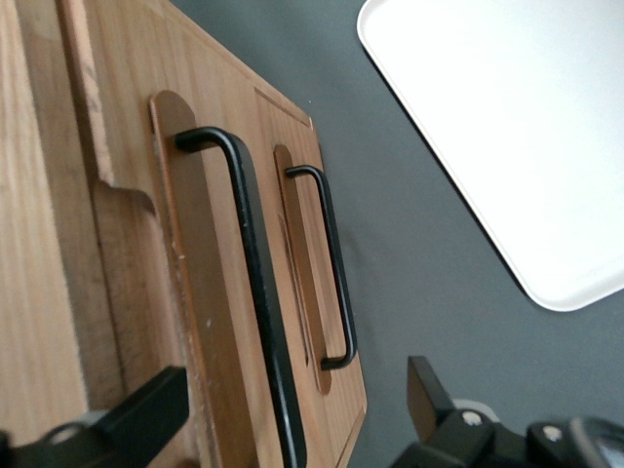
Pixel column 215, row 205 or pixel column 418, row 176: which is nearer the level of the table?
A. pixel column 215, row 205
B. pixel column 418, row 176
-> B. pixel column 418, row 176
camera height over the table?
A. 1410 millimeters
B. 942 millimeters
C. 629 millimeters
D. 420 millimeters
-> D. 420 millimeters
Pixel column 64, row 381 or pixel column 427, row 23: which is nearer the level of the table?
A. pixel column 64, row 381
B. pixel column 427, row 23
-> B. pixel column 427, row 23
